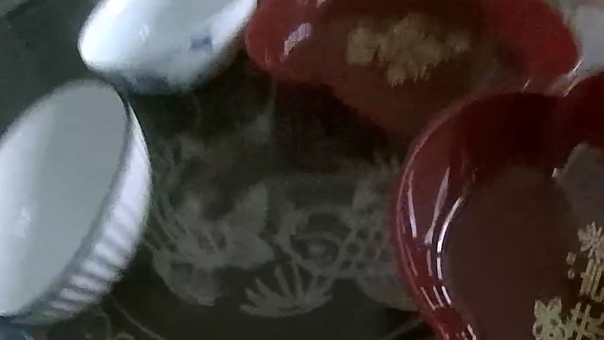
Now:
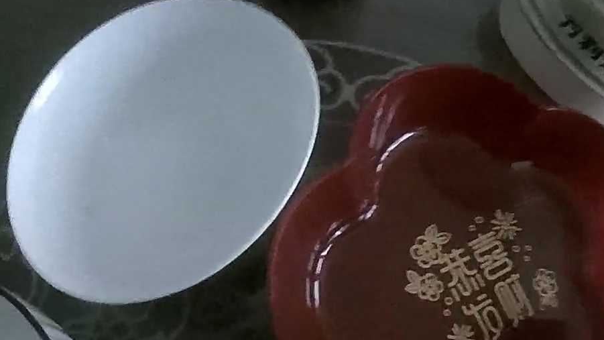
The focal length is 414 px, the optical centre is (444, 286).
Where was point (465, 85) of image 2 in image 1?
out of view
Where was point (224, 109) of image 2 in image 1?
out of view
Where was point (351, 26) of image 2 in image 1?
out of view
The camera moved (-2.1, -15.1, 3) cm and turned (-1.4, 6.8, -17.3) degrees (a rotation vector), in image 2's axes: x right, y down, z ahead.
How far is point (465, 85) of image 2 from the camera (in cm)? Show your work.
In image 1: out of view, so can't triangulate
Estimated depth ~ 15.8 cm
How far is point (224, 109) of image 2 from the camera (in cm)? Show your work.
In image 1: out of view, so can't triangulate
Estimated depth ~ 12.5 cm
